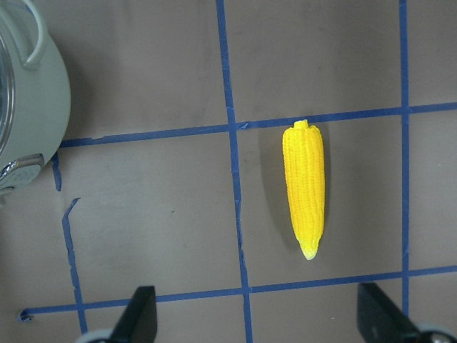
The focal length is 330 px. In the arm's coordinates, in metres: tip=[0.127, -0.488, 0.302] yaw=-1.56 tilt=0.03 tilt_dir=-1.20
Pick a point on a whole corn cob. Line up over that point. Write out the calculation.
Whole corn cob: pixel (302, 139)
Spot straight below the gripper: (234, 193)
Error right in the picture ≈ 0.084 m
Error up in the picture ≈ 0.073 m
Picture right, in the arm's axes = (cos(yaw), sin(yaw)) = (cos(-1.56), sin(-1.56)) = (0.011, -1.000)
Picture up, in the arm's axes = (-sin(yaw), cos(yaw)) = (1.000, 0.011)
Move = error right × picture right + error up × picture up = 0.084 × (0.011, -1.000) + 0.073 × (1.000, 0.011) = (0.074, -0.083) m
Goal = tip + move = (0.127, -0.488) + (0.074, -0.083) = (0.201, -0.571) m
Length of the move = √(0.074² + (-0.083)²) = 0.111 m
Lined up before the move (within 0.02 m)? 0.111 ≥ 0.02, so no
